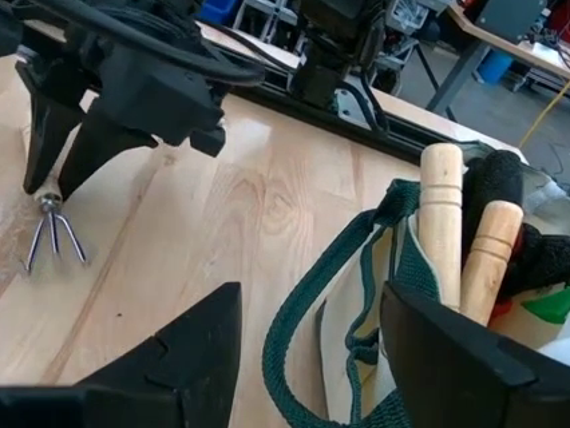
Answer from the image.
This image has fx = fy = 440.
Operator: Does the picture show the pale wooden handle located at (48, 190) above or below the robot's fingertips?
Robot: above
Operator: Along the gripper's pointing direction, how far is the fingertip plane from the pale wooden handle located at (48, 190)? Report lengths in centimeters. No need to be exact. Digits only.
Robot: 18
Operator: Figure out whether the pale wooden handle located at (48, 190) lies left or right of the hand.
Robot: left
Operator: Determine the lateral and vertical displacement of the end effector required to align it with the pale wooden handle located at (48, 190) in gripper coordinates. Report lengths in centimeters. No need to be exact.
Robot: left by 15 / down by 2
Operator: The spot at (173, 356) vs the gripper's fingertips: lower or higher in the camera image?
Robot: lower
